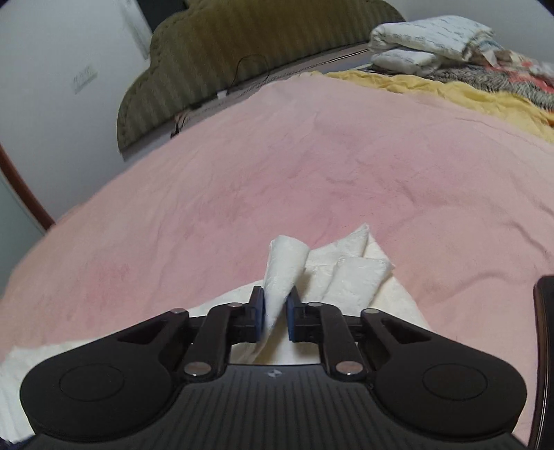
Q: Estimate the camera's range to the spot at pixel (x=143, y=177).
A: 510 mm.
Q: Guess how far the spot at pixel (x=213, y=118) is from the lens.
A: 613 mm.
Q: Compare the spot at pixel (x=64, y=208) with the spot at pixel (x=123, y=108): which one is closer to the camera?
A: The spot at pixel (x=123, y=108).
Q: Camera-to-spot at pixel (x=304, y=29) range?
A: 1085 mm.
